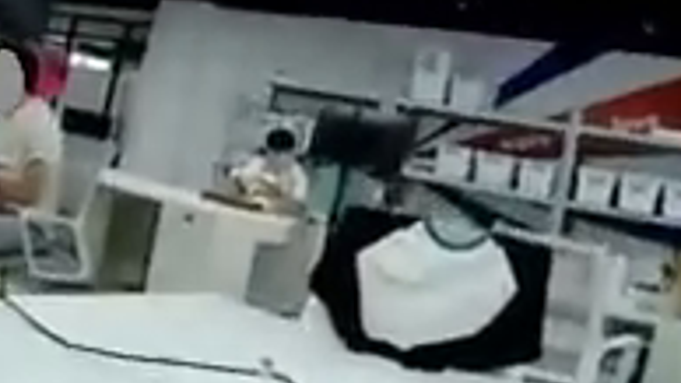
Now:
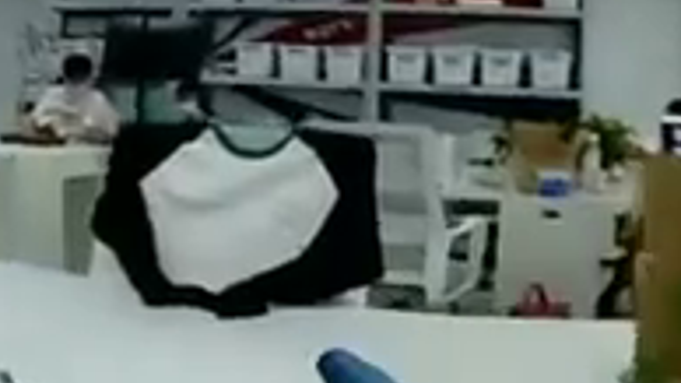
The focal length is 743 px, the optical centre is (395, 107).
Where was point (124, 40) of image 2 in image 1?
[334, 124]
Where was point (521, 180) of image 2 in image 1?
[679, 308]
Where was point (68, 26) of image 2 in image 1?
[278, 101]
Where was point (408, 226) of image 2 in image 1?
[570, 333]
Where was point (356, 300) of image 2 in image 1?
[514, 375]
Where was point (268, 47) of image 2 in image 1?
[467, 151]
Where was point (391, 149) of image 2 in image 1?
[567, 262]
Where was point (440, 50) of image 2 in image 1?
[628, 177]
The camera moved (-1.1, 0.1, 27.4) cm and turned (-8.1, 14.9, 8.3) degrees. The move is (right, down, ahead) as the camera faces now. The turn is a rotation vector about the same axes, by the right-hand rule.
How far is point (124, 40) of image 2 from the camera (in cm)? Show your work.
Match in image 1: (334, 124)
Lens distortion: too large to triangulate
Estimated depth ~ 389.1 cm
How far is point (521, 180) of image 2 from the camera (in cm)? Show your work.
Match in image 1: (679, 308)
Lens distortion: too large to triangulate
Estimated depth ~ 297.4 cm
